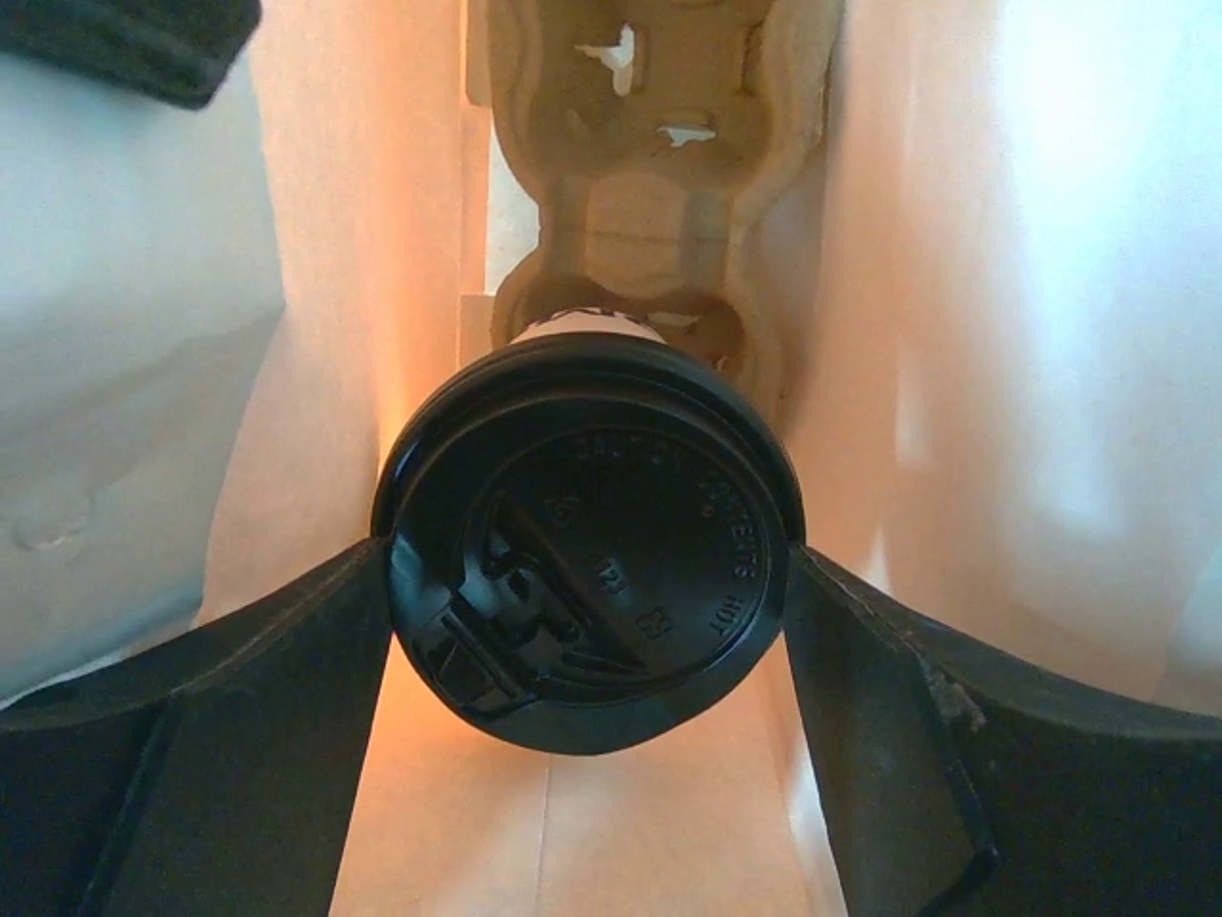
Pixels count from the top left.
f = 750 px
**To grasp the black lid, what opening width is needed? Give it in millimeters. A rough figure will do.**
I'd say 79 mm.

